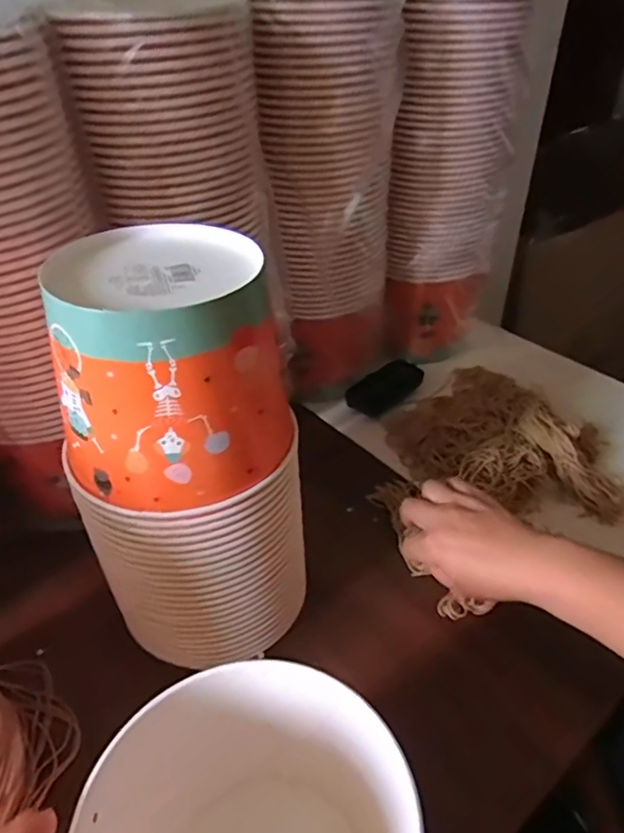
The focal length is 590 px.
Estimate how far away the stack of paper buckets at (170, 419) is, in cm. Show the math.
Edge pixels: (150, 223), (209, 667)
Actual span ≈ 33.1 cm
Apparent span = √((209 - 150)² + (667 - 223)²) = 448 px
Depth = focal length · actual span / apparent span = 590 · 33.1 / 448 = 43.6 cm
